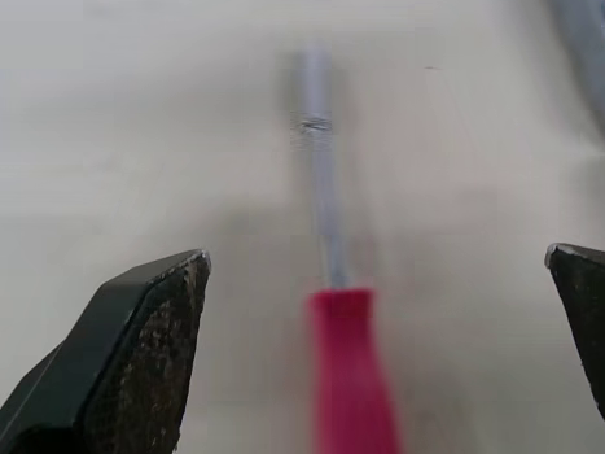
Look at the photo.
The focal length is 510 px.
**Question:** Find the real distance, not the image one, between the point at (447,171) and the point at (596,328).
A) 37.9 cm
B) 8.0 cm
C) 17.4 cm
**Answer:** B

**Question:** How much more depth does the point at (95,156) have than the point at (596,328)?
A) 7.1 cm
B) 25.4 cm
C) 16.6 cm
D) 10.8 cm
**Answer:** A

**Question:** How far from the camera would you say the point at (419,167) is?
A) 29.6 cm
B) 56.8 cm
C) 15.4 cm
**Answer:** C

**Question:** what depth is the point at (447,171) at
A) 23.4 cm
B) 10.1 cm
C) 35.6 cm
D) 15.4 cm
**Answer:** D

